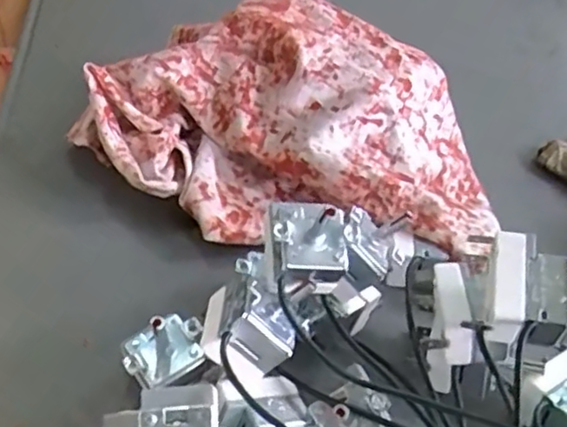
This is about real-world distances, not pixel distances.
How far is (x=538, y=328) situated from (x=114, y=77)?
0.261 metres

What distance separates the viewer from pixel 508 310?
0.751ft

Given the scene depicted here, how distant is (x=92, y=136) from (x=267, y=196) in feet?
0.357

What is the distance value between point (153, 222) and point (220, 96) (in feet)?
0.272

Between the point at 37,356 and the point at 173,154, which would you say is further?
the point at 173,154

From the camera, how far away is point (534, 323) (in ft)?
0.762

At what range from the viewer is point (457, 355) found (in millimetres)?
273

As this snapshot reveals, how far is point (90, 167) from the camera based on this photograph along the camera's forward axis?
1.272 feet

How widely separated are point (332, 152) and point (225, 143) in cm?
6.7

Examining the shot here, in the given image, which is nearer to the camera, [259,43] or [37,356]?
[37,356]

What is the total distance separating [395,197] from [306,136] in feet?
0.191

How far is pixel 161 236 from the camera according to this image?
0.356 metres

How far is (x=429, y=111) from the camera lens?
366 mm

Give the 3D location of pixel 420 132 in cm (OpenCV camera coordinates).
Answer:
(7.8, -4.6, 36.6)

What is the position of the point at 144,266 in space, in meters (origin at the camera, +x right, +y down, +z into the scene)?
(-0.076, 0.029, 0.343)

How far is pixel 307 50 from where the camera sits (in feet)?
1.156

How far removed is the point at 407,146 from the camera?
357 millimetres

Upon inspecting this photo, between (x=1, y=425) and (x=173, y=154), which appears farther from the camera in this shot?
(x=173, y=154)

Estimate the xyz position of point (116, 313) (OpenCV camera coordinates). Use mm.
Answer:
(-86, 51, 322)

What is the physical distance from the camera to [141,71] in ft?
1.185
